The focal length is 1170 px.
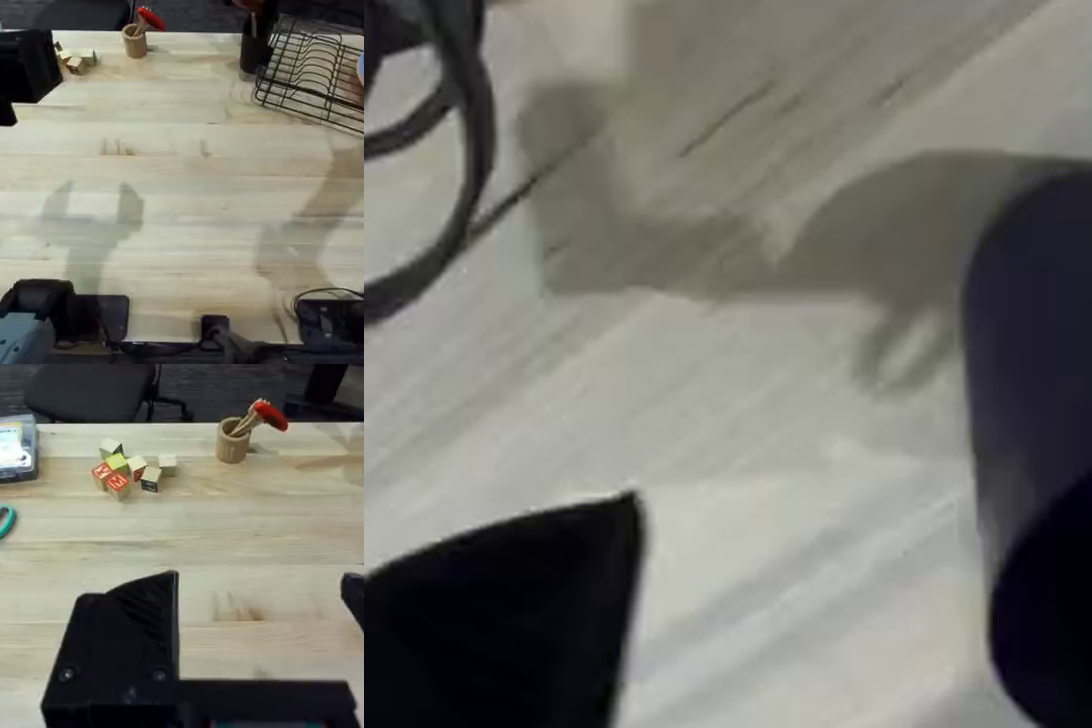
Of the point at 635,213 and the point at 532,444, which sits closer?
the point at 635,213

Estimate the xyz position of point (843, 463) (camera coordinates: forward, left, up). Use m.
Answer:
(0.282, -0.028, -0.024)

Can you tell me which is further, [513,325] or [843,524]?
[843,524]

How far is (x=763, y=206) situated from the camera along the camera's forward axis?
24.8cm

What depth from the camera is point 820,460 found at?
0.282 metres

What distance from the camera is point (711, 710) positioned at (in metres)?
0.328

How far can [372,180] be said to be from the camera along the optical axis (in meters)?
0.247

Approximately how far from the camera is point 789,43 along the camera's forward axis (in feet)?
0.755

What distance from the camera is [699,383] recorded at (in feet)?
0.888

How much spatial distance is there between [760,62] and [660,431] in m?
0.090

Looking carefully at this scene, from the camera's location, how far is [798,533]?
11.55 inches

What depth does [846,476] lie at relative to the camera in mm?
284

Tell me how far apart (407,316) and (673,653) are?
0.382 ft

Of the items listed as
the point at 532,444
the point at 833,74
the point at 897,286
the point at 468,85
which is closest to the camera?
the point at 468,85

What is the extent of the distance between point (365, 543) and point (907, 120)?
16.8 cm

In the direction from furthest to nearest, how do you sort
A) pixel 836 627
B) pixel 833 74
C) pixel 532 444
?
pixel 836 627 → pixel 532 444 → pixel 833 74

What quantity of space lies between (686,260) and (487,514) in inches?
3.37

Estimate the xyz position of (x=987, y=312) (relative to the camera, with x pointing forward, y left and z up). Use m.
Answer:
(0.221, -0.050, 0.010)

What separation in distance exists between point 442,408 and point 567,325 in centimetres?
3.8

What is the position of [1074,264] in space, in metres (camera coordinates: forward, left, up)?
(0.203, -0.061, 0.017)

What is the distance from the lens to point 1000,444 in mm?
184

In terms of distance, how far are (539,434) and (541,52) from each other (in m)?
0.090

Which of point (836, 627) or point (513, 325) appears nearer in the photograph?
point (513, 325)
